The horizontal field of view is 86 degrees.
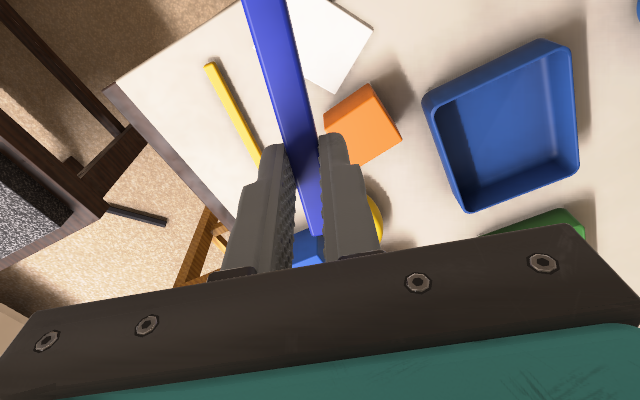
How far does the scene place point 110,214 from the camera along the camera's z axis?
1.33 meters

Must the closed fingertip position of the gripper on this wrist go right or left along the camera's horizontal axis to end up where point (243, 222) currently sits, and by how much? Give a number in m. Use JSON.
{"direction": "left", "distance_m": 0.018}

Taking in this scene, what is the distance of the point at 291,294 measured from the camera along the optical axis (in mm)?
63

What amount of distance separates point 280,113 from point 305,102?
0.01 m

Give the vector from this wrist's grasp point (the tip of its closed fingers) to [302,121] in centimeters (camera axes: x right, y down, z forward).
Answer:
(-0.1, -1.2, -1.8)

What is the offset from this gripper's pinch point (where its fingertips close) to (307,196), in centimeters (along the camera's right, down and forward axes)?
(0.0, 1.7, 0.3)

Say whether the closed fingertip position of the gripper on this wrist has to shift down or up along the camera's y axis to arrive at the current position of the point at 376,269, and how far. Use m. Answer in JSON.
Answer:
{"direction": "down", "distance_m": 0.031}

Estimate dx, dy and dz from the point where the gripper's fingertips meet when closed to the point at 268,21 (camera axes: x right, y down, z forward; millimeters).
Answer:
(-11, -40, -39)

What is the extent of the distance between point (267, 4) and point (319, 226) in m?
0.10

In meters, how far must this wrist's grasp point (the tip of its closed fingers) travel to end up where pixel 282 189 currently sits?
0.03

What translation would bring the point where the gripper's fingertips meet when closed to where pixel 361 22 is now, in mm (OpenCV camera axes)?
(39, -122, 119)

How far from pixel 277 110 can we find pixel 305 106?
11mm

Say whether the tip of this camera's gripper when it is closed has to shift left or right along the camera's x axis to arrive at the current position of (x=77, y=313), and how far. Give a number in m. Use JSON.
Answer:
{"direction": "left", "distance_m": 0.044}

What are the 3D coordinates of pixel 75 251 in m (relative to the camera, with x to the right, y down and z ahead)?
(-1.026, 0.216, 1.435)

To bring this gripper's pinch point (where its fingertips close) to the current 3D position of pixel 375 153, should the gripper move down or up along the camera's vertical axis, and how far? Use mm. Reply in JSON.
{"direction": "up", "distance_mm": 23}

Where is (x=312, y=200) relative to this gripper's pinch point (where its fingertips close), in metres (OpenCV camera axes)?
(0.002, 0.019, 0.004)

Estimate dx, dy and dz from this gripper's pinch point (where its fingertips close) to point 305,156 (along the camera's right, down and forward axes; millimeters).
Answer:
(0, 0, -9)

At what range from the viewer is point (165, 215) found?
1338 millimetres

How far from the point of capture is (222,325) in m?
0.06

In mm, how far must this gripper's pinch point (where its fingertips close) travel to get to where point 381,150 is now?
164
